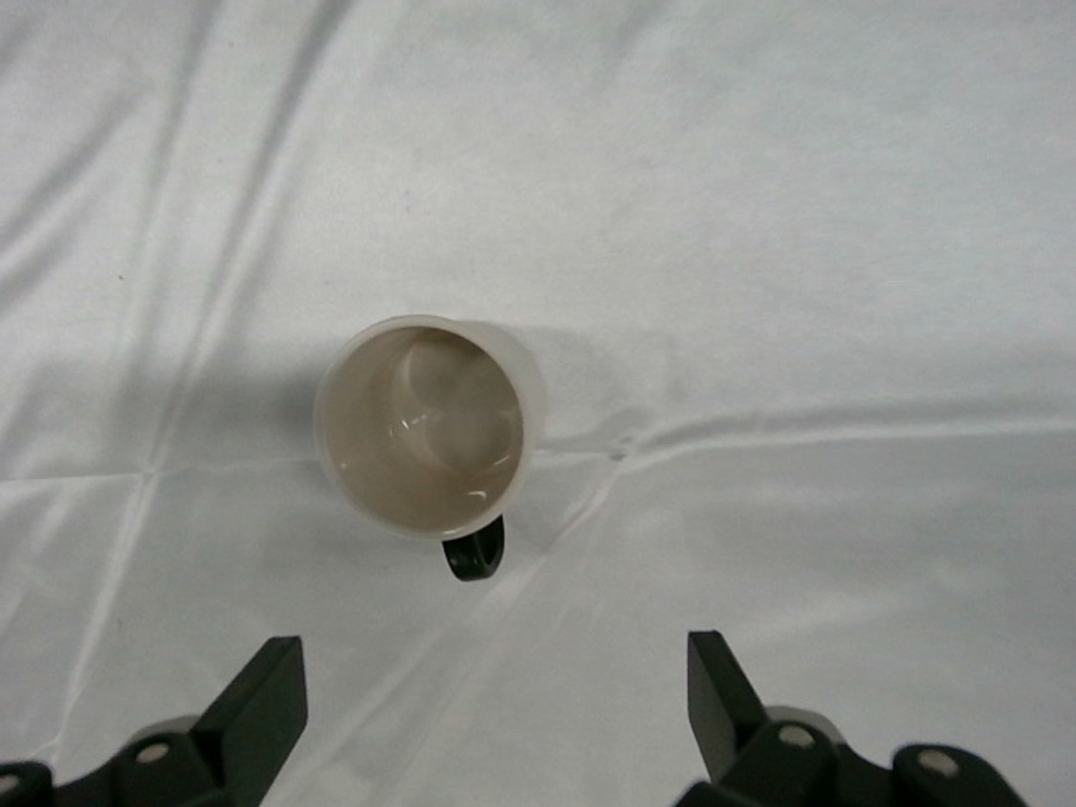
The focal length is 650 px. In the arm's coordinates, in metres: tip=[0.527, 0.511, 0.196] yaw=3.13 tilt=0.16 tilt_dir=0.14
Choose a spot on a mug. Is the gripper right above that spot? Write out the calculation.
Mug: at (429, 429)
Spot straight below the gripper: (574, 467)
Gap right in the image: about -0.079 m
Gap up in the image: about 0.020 m
Image right, in the arm's axes = (cos(yaw), sin(yaw)) = (cos(3.13), sin(3.13)) = (-1.000, 0.012)
Image up, in the arm's axes = (-sin(yaw), cos(yaw)) = (-0.012, -1.000)
Move = gap right * image right + gap up * image up = -0.079 * (-1.000, 0.012) + 0.020 * (-0.012, -1.000) = (0.079, -0.021) m
New position = tip + move = (0.527, 0.511) + (0.079, -0.021) = (0.606, 0.490) m
Distance to move = sqrt(0.079^2 + (-0.021)^2) = 0.082 m
Lined up (within 0.02 m)? 0.082 >= 0.02, so no
